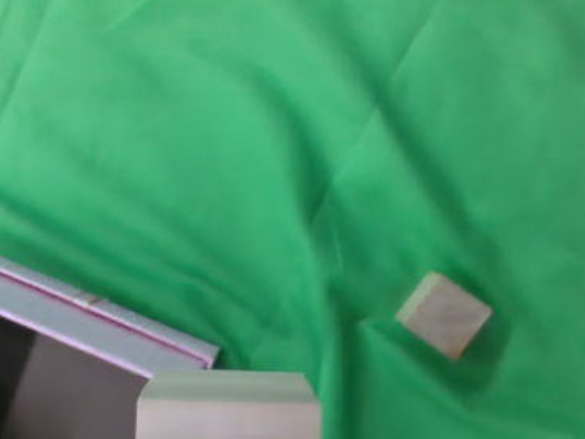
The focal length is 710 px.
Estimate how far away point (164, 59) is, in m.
0.377
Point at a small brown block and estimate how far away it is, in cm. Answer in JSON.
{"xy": [442, 313], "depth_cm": 34.8}
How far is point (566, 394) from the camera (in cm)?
37.1
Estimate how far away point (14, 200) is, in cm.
38.9
